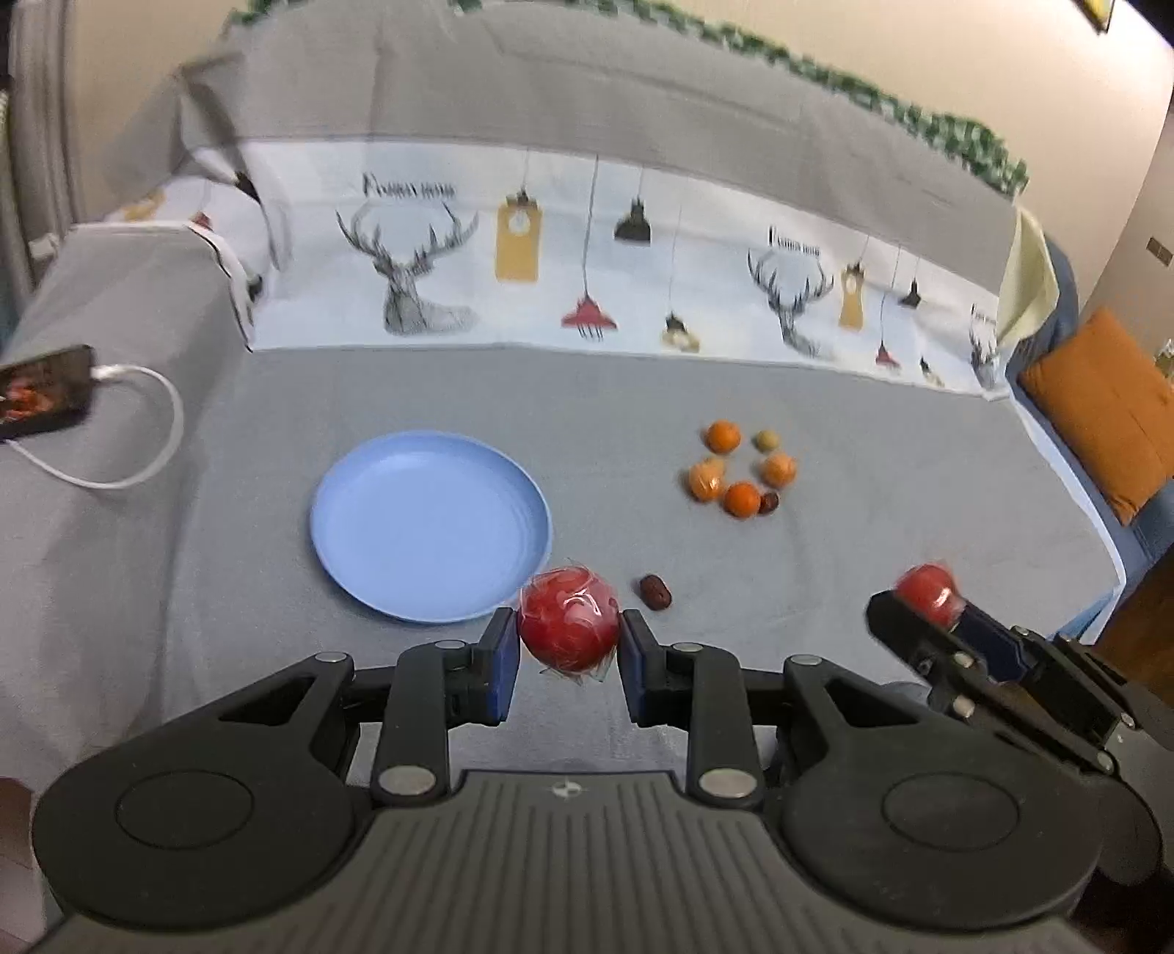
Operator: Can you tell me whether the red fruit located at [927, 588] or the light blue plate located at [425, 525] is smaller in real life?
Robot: red fruit
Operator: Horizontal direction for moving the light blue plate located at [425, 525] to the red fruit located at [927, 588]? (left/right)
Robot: right
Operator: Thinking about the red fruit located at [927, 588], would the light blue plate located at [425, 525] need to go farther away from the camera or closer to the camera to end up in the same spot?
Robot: closer
